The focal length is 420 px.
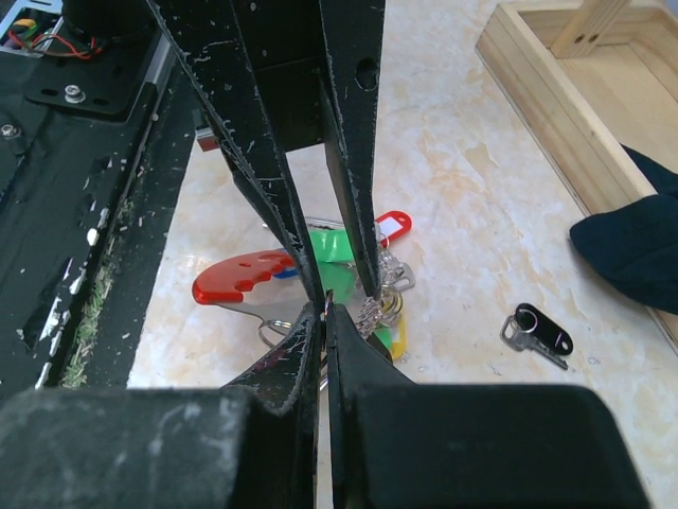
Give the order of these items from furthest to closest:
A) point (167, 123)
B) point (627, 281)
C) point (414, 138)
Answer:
point (414, 138), point (167, 123), point (627, 281)

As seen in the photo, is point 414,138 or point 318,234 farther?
point 414,138

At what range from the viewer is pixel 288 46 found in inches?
5.13

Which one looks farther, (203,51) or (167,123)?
(167,123)

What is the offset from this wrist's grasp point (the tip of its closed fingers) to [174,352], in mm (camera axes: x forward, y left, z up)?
(96, 94, -36)

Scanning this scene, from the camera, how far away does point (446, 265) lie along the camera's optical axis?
0.312m

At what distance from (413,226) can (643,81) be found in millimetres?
380

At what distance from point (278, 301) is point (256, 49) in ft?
0.338

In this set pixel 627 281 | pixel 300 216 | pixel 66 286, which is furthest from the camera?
pixel 627 281

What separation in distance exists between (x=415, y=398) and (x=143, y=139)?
0.347m

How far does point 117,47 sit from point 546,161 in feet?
1.269

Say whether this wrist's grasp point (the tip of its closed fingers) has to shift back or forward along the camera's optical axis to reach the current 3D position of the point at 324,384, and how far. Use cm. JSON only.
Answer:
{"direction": "back", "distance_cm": 6.9}

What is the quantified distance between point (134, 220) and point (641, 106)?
52.6 cm

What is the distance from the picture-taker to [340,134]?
136mm

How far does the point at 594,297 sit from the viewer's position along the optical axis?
32.6 centimetres

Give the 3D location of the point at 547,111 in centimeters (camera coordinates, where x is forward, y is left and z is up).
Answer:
(37.9, -19.2, 13.5)

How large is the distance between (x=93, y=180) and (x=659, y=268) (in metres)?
0.395

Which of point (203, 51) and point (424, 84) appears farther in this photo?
point (424, 84)

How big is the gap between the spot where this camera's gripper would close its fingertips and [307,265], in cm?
1.9

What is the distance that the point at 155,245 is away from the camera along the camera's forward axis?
0.954ft

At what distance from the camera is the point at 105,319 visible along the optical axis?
26.2 centimetres

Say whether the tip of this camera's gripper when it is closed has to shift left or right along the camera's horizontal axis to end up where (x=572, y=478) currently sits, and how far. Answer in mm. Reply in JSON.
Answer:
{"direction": "right", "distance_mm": 21}

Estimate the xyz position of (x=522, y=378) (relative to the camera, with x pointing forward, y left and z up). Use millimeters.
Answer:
(282, -126, -82)

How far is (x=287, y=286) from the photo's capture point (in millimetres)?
190

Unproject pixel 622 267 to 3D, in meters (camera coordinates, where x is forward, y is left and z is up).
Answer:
(0.295, -0.204, -0.007)

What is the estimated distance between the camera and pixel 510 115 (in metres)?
0.409

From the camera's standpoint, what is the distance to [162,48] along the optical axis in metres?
0.355
